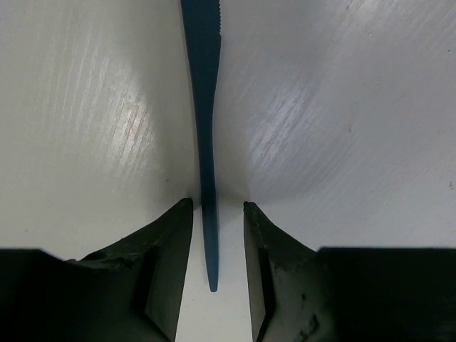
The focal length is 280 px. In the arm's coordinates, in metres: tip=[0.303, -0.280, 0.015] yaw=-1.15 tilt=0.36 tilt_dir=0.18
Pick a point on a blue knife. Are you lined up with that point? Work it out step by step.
Blue knife: pixel (200, 13)
Going straight down, the gripper lands at: (216, 203)
Gap right in the picture ≈ -0.005 m
Gap up in the picture ≈ 0.089 m
Picture right, in the arm's axes = (cos(yaw), sin(yaw)) = (cos(-1.15), sin(-1.15)) = (0.408, -0.913)
Picture up, in the arm's axes = (-sin(yaw), cos(yaw)) = (0.913, 0.408)
Move = gap right × picture right + gap up × picture up = -0.005 × (0.408, -0.913) + 0.089 × (0.913, 0.408) = (0.079, 0.041) m
Target = tip + move = (0.303, -0.280) + (0.079, 0.041) = (0.382, -0.239) m
Length of the move = √(0.079² + 0.041²) = 0.089 m
Lined up (within 0.02 m)? 0.089 ≥ 0.02, so no
